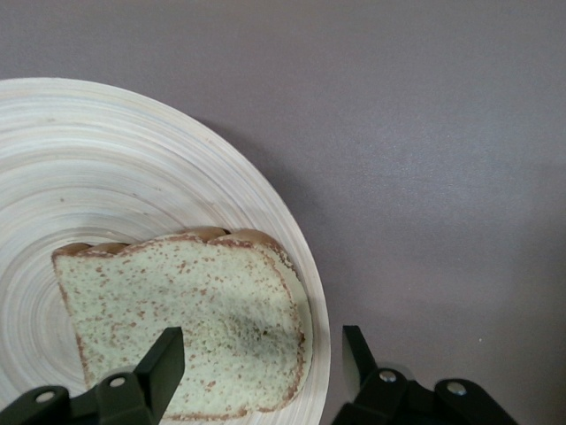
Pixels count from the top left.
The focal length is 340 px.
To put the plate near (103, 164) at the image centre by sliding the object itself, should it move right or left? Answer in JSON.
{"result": "right"}
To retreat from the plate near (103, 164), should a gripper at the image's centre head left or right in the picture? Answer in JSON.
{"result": "right"}
